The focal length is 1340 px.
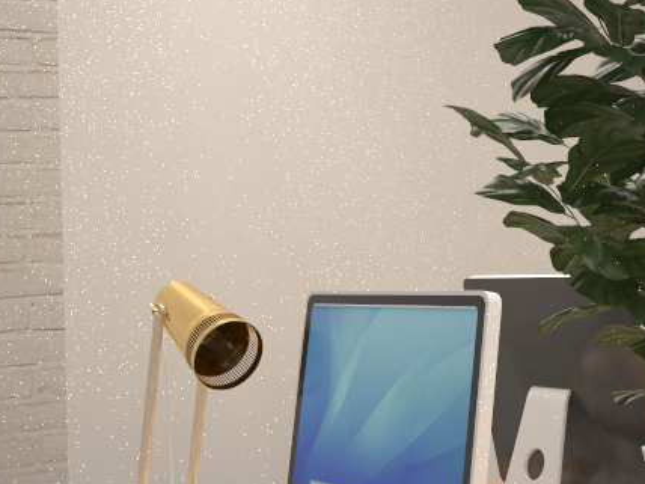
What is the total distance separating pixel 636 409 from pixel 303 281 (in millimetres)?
1313

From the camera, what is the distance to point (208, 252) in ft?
10.9

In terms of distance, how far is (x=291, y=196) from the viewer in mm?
3456

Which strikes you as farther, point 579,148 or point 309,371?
point 309,371

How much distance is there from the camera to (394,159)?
362 centimetres

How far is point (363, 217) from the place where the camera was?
3.57m

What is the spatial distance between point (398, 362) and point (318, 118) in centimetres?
165

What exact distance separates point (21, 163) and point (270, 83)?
0.69 m

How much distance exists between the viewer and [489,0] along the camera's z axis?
12.5ft

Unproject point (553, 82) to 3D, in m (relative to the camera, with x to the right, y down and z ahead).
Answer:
(0.21, -0.14, 1.18)

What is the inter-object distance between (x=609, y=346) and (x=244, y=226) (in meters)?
1.29

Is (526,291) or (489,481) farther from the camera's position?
(489,481)

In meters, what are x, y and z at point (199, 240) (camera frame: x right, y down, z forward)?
(-0.30, -0.01, 3.32)

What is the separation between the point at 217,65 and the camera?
3.36 metres

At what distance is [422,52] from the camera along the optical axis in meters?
3.68

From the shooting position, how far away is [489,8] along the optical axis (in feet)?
12.5

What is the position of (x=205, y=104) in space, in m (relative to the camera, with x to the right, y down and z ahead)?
(-0.29, -0.34, 3.34)

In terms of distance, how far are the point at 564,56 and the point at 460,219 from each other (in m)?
2.59

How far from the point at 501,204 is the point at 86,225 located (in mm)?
1238

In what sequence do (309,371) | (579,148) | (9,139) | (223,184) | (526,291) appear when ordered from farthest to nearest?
(223,184)
(9,139)
(526,291)
(309,371)
(579,148)

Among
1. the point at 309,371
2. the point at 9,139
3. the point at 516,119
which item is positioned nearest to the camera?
the point at 516,119

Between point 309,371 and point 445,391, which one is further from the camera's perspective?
point 309,371

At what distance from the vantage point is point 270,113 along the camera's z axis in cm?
343
